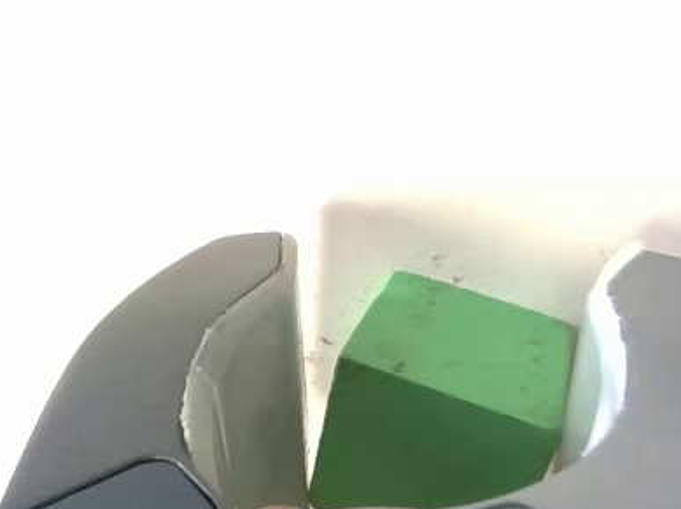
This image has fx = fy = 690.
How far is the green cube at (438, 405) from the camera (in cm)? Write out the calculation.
Actual size ~ 3.9 cm
Opposite edges: (333, 384), (561, 431)
Apparent size = sqrt((561 - 333)**2 + (431 - 384)**2) = 233 px
Distance = focal length * actual size / apparent size = 690 * 3.9 / 233 = 11.5 cm
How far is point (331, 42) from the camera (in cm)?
13.8
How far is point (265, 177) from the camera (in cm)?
15.8
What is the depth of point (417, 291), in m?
0.14
